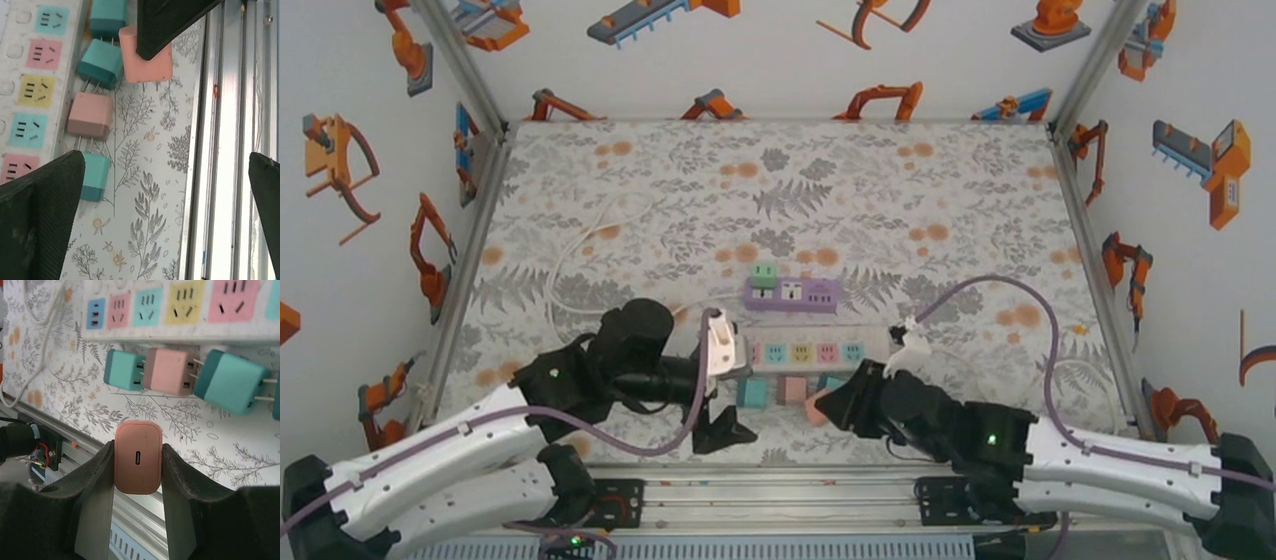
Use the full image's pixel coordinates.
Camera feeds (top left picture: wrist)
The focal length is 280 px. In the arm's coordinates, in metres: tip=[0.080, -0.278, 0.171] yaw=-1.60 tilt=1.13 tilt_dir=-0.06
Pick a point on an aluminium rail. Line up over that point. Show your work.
Aluminium rail: pixel (223, 128)
Spot straight below the gripper: (157, 177)
Gap right in the picture ≈ 0.077 m
Gap up in the picture ≈ 0.057 m
Picture right, in the arm's axes = (cos(yaw), sin(yaw)) = (cos(-1.60), sin(-1.60)) = (-0.029, -1.000)
Picture up, in the arm's axes = (-sin(yaw), cos(yaw)) = (1.000, -0.029)
Move = gap right * picture right + gap up * picture up = 0.077 * (-0.029, -1.000) + 0.057 * (1.000, -0.029) = (0.055, -0.079) m
Target = tip + move = (0.080, -0.278) + (0.055, -0.079) = (0.135, -0.357) m
Distance to move = sqrt(0.055^2 + (-0.079)^2) = 0.096 m
Lined up to begin with (within 0.02 m)? 0.096 >= 0.02, so no
